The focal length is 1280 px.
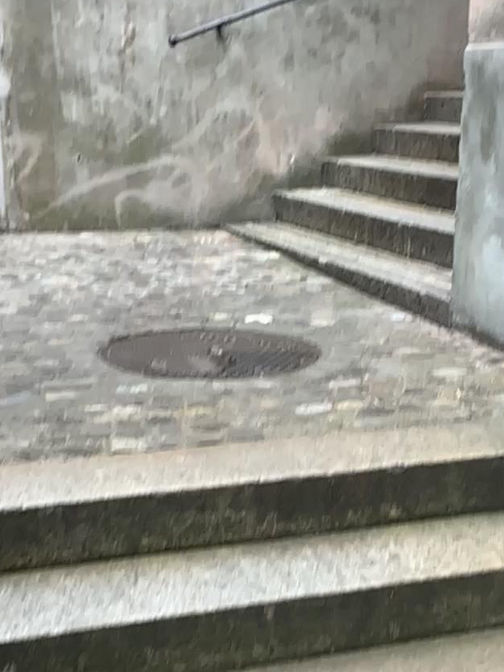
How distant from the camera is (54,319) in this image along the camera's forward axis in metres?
4.74

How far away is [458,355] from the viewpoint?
4287 millimetres

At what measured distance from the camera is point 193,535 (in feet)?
9.54

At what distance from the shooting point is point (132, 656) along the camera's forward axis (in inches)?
103

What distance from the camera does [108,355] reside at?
421 centimetres

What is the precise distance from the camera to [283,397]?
372 centimetres

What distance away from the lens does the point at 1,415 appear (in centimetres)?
353

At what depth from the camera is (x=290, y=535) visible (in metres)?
2.95
